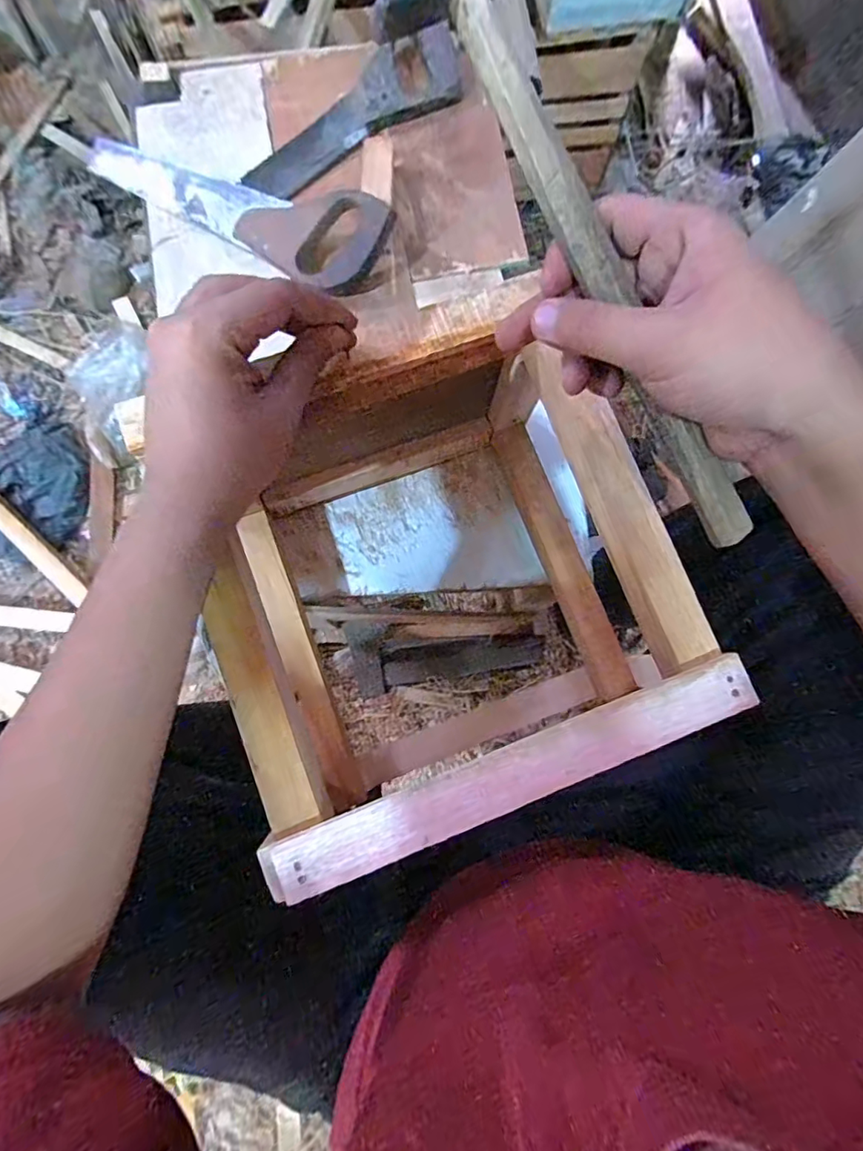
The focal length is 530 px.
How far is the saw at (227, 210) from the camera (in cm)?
54.7
